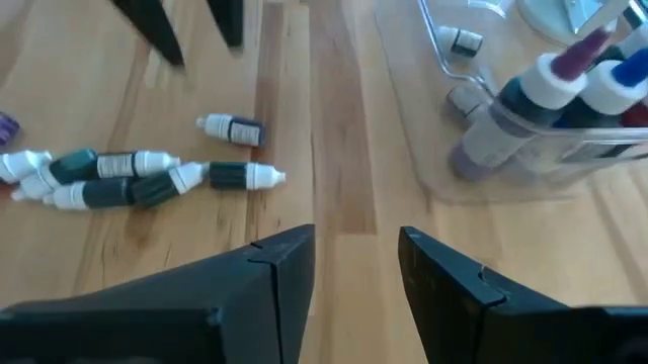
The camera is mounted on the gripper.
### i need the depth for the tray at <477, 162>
24.1 cm

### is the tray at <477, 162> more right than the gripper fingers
Yes

